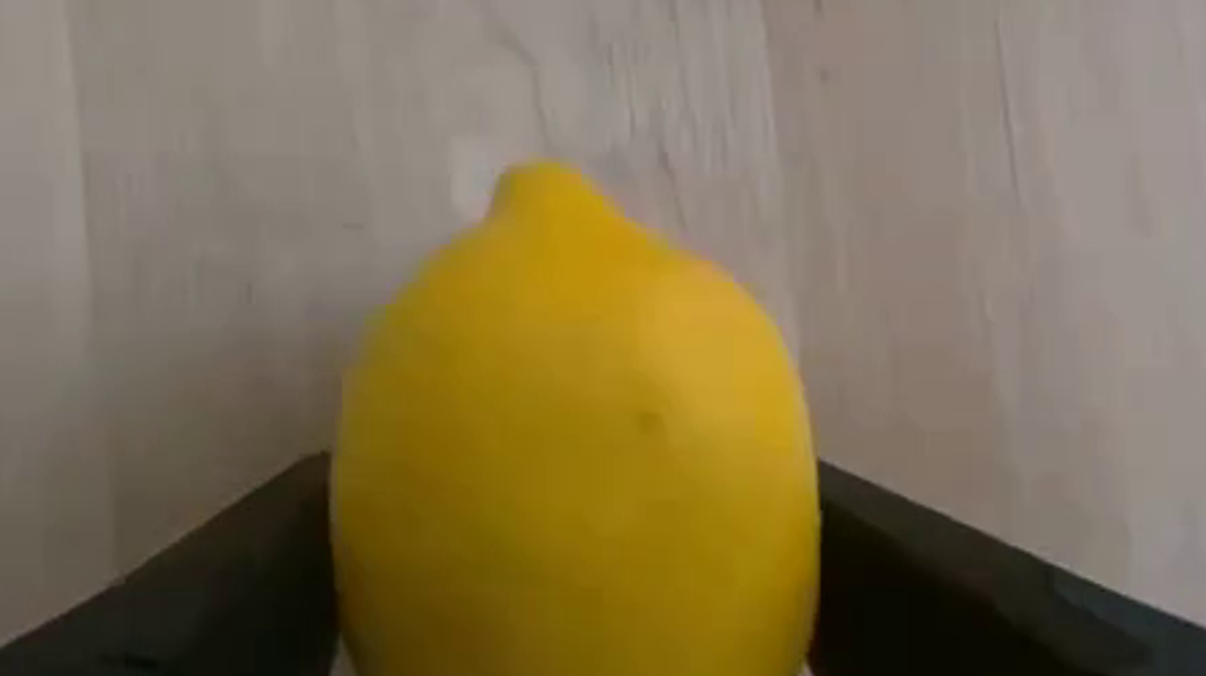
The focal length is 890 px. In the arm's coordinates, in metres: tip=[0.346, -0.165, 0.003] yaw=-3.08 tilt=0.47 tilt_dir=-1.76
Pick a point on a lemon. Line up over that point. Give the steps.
Lemon: pixel (574, 500)
Where the gripper would land: (567, 489)
Offset right in the image ~ -0.008 m
Offset up in the image ~ 0.001 m
Image right, in the arm's axes = (cos(yaw), sin(yaw)) = (cos(-3.08), sin(-3.08)) = (-0.998, -0.062)
Image up, in the arm's axes = (-sin(yaw), cos(yaw)) = (0.062, -0.998)
Move = offset right * image right + offset up * image up = -0.008 * (-0.998, -0.062) + 0.001 * (0.062, -0.998) = (0.008, -0.001) m
Target = tip + move = (0.346, -0.165) + (0.008, -0.001) = (0.354, -0.166) m
Distance to move = sqrt(0.008**2 + (-0.001)**2) = 0.008 m
Lined up before moving (within 0.02 m)? 0.008 < 0.02, so yes
